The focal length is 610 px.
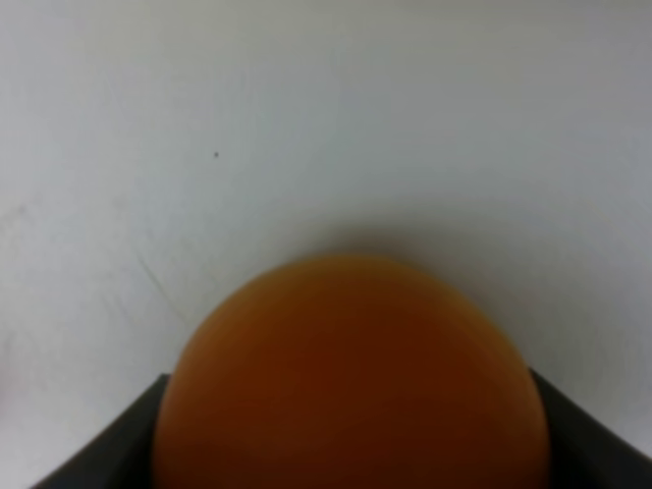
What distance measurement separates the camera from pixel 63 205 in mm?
124

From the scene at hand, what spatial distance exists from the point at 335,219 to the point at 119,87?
1.96 inches

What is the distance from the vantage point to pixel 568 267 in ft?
0.42

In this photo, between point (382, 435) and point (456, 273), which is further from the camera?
point (456, 273)

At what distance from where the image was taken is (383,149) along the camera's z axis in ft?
0.40

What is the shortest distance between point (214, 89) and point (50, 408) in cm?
7.5

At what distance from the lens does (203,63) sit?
12.1 cm

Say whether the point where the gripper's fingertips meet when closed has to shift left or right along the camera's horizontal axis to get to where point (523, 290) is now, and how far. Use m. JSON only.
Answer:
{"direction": "right", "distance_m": 0.036}

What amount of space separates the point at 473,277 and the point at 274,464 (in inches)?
2.45

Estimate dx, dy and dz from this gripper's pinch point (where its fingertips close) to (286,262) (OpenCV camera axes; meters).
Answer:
(-0.012, -0.028, 0.007)

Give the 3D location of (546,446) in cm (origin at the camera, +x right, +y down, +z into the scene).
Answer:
(3.5, 3.1, 9.7)

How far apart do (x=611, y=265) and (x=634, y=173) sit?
1.9cm

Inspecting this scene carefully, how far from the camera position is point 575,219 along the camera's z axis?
0.13 m

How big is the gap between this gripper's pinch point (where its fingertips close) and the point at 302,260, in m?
0.03

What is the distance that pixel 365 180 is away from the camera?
124 millimetres

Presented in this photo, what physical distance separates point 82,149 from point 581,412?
10.4cm

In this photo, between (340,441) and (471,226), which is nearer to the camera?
(340,441)

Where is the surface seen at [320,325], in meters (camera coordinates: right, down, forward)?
(-0.001, 0.011, 0.092)

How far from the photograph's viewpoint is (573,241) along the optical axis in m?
0.13

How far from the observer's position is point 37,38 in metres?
0.12

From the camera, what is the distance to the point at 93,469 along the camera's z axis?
0.09 m

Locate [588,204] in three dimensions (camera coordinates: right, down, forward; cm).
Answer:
(5.3, -0.9, 12.5)

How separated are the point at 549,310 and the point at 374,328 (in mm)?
54

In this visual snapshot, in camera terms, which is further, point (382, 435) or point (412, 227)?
point (412, 227)
